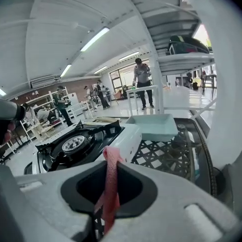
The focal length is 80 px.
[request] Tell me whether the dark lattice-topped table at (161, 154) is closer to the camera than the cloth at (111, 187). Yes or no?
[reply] no
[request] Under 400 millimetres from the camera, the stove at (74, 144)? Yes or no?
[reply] yes
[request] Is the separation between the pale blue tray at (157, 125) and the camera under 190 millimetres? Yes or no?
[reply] no
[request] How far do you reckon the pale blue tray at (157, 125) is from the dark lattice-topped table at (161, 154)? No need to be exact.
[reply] 152 millimetres
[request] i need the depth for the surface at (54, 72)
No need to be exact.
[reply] 2711 millimetres
